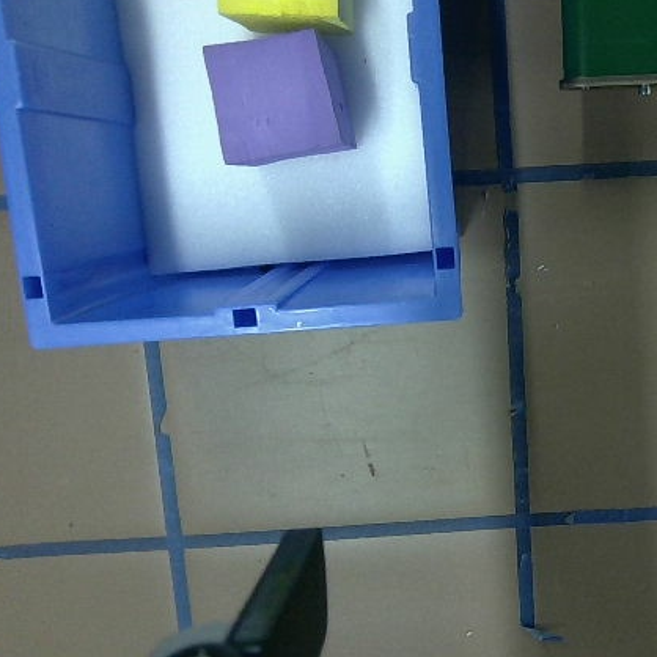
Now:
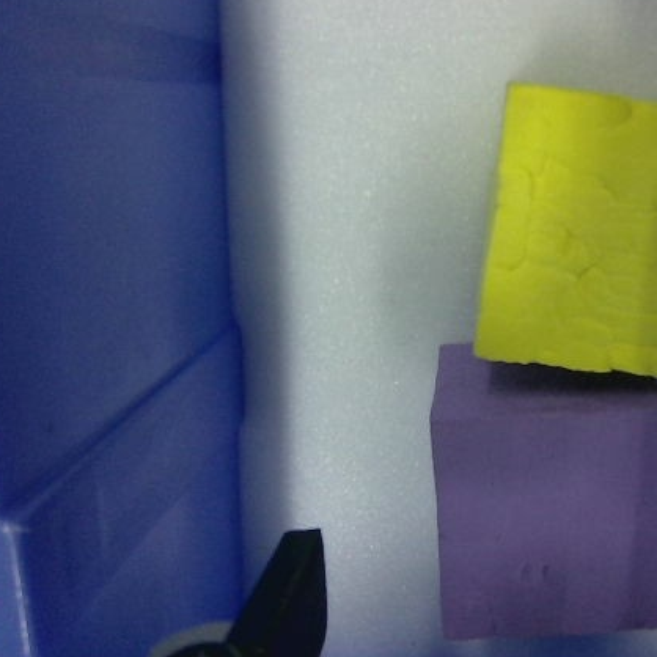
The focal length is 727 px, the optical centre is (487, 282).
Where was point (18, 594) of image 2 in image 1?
[14, 78]
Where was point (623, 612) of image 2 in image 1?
[308, 138]
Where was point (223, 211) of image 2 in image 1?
[113, 0]
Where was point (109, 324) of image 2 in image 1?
[50, 5]
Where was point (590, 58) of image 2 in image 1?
out of view
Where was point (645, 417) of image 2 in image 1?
[301, 35]
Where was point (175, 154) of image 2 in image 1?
out of view
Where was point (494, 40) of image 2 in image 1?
out of view
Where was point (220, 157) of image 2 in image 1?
out of view
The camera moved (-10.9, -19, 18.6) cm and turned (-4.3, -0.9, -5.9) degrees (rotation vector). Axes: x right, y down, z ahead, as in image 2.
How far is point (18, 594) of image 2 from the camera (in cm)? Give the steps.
Same point in image 1: (14, 78)
Lens distortion: small
Without the rotation = (14, 78) rotated by (4.3, 0.9, 5.9) degrees = (44, -28)
Disparity in y = -28 - 594 = -622 px
Pixels from centre = -28 - 282 = -310 px
Depth = (focal length · move down - pixels from centre · move ahead) / disparity = (727 · (-19) - (-310) · 18.6) / (-622) = (-13813 - (-5766)) / (-622) = -8047 / (-622) = 12.9 cm
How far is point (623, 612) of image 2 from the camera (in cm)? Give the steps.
Same point in image 1: (308, 138)
Lens distortion: small
Without the rotation = (308, 138) rotated by (4.3, 0.9, 5.9) degrees = (336, 64)
Disparity in y = 64 - 612 = -548 px
Pixels from centre = 64 - 282 = -218 px
Depth = (focal length · move down - pixels from centre · move ahead) / disparity = (727 · (-19) - (-218) · 18.6) / (-548) = (-13813 - (-4054.8)) / (-548) = -9758.2 / (-548) = 17.8 cm
